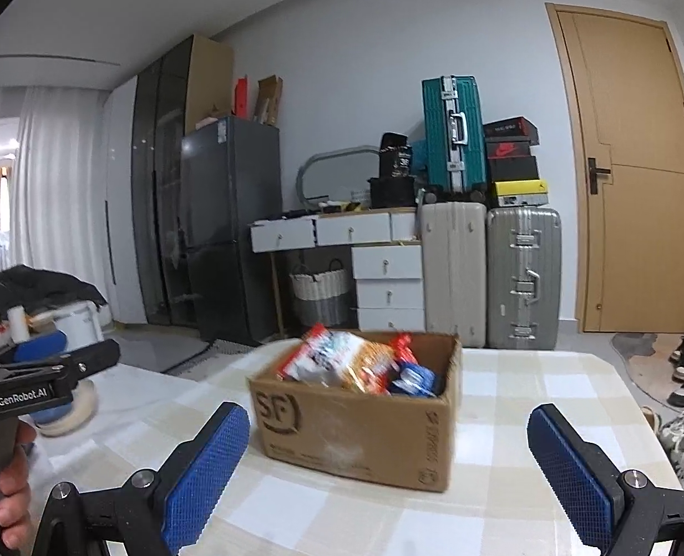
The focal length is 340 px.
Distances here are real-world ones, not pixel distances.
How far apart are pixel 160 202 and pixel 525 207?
9.117 feet

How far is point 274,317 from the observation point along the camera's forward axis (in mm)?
2416

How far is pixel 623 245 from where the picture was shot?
1705 mm

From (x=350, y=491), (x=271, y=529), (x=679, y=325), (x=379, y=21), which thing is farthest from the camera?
(x=379, y=21)

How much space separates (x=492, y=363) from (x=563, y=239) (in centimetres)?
179.3

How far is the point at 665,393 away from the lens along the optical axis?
39.10 inches

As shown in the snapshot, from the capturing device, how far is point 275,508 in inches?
11.35

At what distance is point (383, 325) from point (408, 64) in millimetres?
1835

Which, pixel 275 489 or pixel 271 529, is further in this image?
pixel 275 489

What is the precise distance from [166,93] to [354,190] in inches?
79.63

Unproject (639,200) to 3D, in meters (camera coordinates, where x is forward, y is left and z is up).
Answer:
(1.600, -1.960, 0.600)

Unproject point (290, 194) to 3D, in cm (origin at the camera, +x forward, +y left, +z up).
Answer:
(249.5, 39.0, 62.6)

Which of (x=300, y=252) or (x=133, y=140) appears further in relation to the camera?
(x=133, y=140)

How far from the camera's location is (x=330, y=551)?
227 mm

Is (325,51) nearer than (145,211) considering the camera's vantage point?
Yes

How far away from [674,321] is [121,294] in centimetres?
502.8

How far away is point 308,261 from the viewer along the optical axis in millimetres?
2320

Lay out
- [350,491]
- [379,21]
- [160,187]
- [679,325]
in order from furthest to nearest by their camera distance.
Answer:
[160,187] > [379,21] > [679,325] > [350,491]

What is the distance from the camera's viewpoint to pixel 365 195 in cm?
207.9

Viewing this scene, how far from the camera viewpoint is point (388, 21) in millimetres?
2057

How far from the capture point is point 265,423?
1.182ft

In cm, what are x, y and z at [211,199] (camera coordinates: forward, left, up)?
(221.6, 91.8, 55.4)

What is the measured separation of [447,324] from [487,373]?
134.3cm
